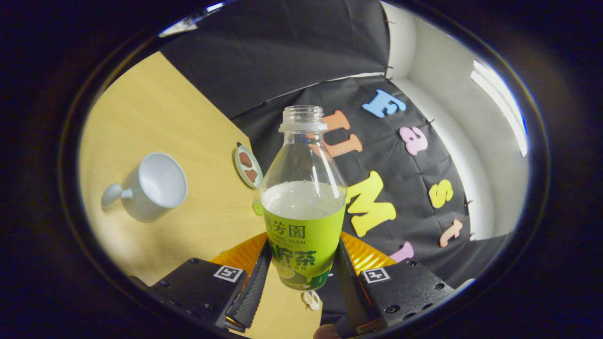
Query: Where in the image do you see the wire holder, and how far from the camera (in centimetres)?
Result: I don't see any wire holder in this image.
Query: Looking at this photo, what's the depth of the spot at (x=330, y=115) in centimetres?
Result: 86 centimetres from the camera.
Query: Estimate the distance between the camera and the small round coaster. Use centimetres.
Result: Around 65 centimetres.
